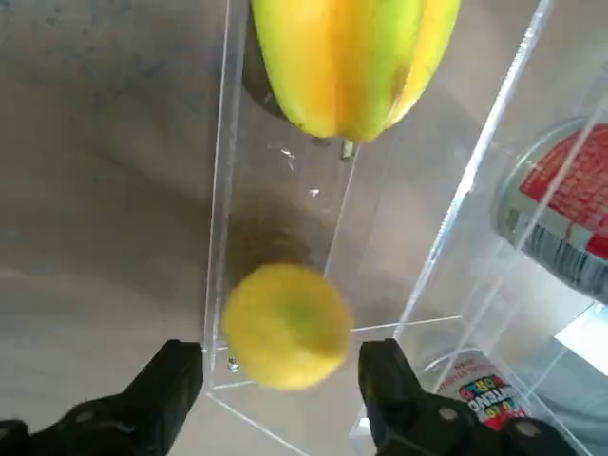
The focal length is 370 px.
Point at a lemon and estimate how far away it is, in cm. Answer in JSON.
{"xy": [288, 322], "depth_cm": 16.2}
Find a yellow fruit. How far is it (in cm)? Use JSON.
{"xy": [340, 57], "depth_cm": 11.1}
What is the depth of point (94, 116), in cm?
14.6
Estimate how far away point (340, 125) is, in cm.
13.2
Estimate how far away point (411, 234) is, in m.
0.246
